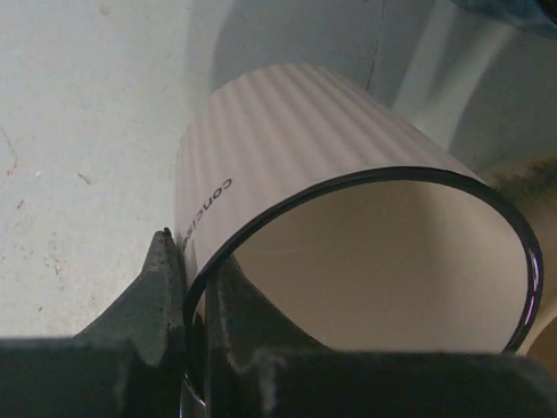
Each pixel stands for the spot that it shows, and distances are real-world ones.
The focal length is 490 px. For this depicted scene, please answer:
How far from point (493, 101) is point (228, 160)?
13.5 centimetres

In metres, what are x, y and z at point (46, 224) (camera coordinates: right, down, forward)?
(-0.116, 0.008, 0.231)

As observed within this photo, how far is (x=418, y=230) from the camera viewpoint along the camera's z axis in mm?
165

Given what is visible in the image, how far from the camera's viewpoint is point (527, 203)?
0.171 m

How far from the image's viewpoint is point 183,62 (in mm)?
201

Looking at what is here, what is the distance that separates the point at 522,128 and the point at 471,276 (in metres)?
0.098

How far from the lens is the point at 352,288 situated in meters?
0.171

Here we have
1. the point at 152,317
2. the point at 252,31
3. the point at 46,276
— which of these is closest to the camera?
the point at 152,317

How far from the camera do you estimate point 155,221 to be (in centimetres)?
23.3

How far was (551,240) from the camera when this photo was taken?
6.16 inches

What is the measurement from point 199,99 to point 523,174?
4.90 inches

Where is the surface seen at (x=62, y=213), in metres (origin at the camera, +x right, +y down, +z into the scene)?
(-0.106, 0.002, 0.229)

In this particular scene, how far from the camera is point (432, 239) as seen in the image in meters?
0.161

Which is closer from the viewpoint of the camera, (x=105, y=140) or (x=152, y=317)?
(x=152, y=317)

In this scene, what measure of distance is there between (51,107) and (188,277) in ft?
0.458

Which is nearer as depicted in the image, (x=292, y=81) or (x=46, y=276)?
(x=292, y=81)

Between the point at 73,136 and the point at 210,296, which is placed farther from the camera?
the point at 73,136

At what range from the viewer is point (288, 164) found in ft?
0.375

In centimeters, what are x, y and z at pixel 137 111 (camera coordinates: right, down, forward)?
(-6.2, -4.3, 20.9)

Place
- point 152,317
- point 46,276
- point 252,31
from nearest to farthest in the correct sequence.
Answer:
point 152,317 → point 252,31 → point 46,276

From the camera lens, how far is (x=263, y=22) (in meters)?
0.196

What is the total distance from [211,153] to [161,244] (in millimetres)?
30

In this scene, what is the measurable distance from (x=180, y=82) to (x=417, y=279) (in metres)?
0.121
